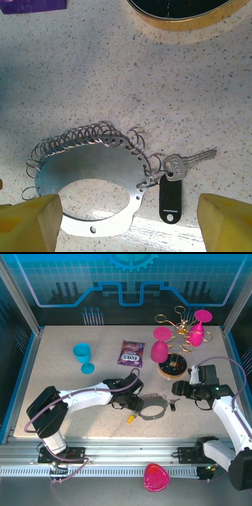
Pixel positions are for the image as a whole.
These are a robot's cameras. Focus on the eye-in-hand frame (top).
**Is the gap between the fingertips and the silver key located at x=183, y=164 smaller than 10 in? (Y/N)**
Y

